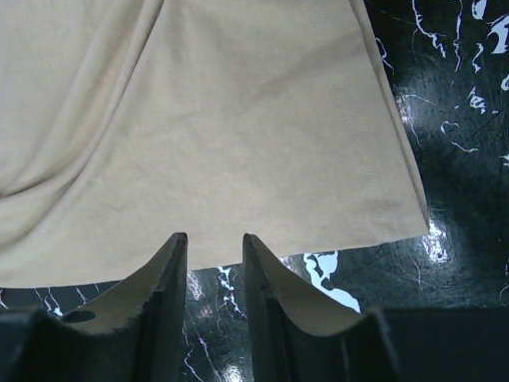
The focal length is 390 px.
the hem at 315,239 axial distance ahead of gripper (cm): 6
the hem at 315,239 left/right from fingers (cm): 6 to the right
